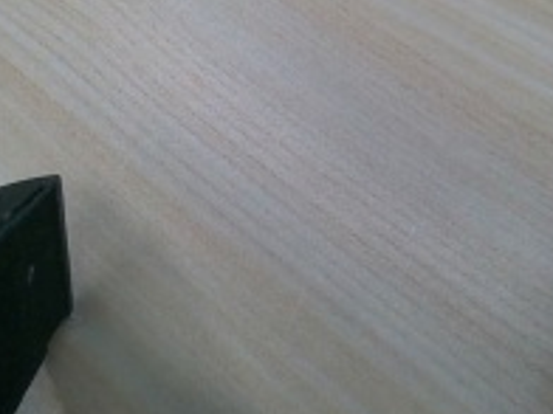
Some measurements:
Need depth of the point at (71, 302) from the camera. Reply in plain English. The z-distance from the camera to the point at (71, 302) is 100 mm.
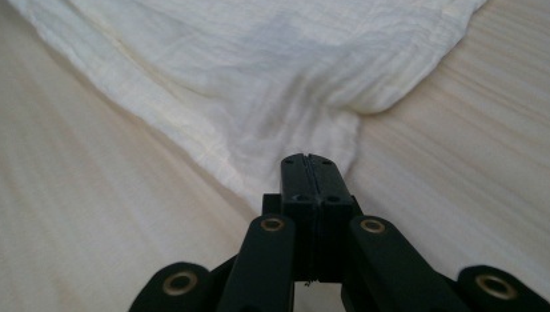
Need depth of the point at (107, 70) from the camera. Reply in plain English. The z-distance from the camera to the point at (107, 70) is 171 mm.
